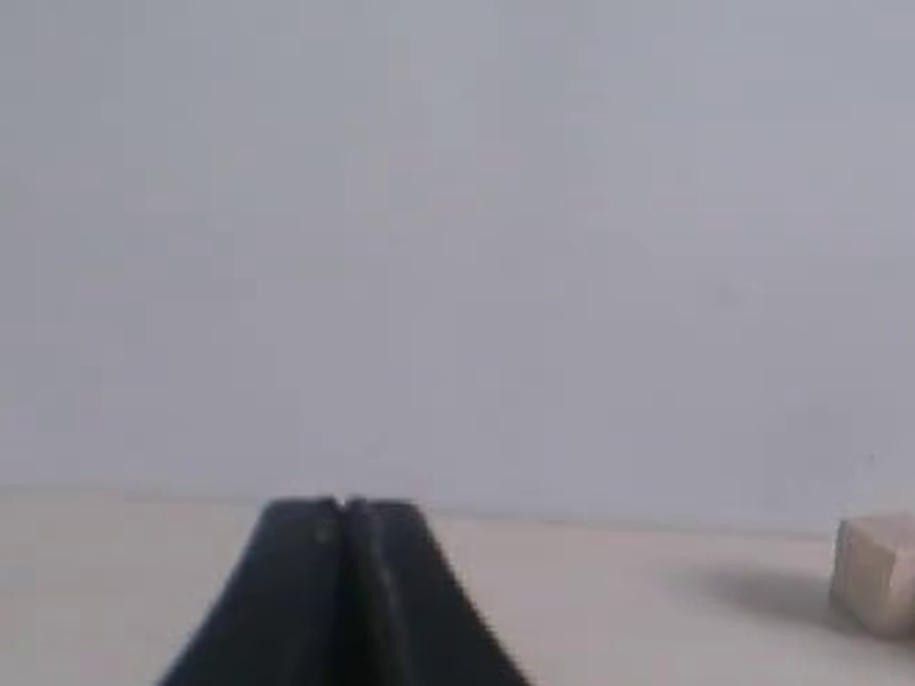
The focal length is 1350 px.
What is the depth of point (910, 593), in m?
0.609
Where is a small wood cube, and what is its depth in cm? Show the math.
Pixel: (899, 563)
Endpoints: (890, 637), (905, 514)
Size in the image = √((905 - 890)² + (637 - 514)²) = 124 px
True size ≈ 5.6 cm
Depth = focal length × true size / size in the image = 1350 × 5.6 / 124 = 61.0 cm
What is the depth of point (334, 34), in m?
0.653
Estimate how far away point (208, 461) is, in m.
0.716
